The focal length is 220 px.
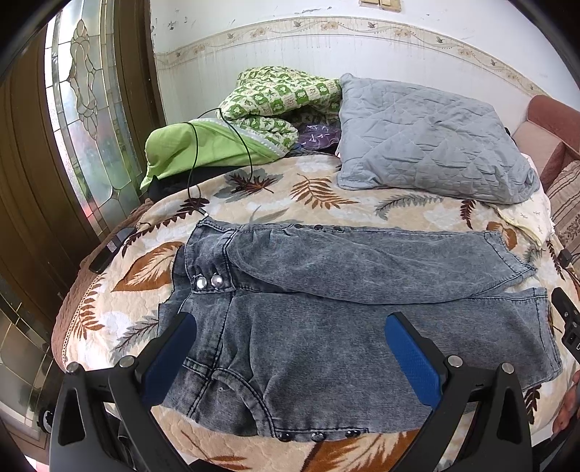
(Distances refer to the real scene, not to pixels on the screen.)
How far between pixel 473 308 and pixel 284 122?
2.039ft

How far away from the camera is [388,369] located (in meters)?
0.191

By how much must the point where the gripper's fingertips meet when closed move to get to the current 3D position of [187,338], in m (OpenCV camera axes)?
(-0.050, 0.009, -0.034)

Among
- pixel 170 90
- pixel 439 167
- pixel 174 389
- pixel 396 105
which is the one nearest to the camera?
pixel 174 389

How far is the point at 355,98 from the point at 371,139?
165 mm

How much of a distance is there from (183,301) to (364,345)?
22.3 cm

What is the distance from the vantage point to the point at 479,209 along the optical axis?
1.407 ft

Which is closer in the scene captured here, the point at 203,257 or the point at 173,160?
the point at 203,257

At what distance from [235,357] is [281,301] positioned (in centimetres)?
8.4

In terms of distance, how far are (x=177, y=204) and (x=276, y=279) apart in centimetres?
34.1

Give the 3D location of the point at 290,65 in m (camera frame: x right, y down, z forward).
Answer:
(0.008, -0.763, 0.688)

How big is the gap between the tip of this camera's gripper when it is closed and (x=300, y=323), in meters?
0.111

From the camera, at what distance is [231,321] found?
231 millimetres

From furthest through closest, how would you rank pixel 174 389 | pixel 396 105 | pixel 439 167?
pixel 396 105 > pixel 439 167 > pixel 174 389

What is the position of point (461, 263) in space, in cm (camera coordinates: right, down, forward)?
(28.7, 2.1, 29.0)

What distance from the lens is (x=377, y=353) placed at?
207mm

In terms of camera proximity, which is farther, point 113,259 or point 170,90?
point 170,90

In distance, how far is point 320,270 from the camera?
10.22 inches

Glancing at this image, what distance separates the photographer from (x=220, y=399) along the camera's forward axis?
0.571 feet

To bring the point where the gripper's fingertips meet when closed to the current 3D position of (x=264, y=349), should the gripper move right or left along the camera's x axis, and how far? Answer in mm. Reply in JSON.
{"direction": "left", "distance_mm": 25}

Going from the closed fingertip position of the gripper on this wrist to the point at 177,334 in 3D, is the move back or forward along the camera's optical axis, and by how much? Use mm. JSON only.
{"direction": "back", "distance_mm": 43}

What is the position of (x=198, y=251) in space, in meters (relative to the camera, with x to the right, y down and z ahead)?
(-0.119, 0.002, 0.276)

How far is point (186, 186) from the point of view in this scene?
0.481 m

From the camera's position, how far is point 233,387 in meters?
0.178

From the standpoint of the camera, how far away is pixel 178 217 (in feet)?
1.457

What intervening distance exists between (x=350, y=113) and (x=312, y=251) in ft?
1.506
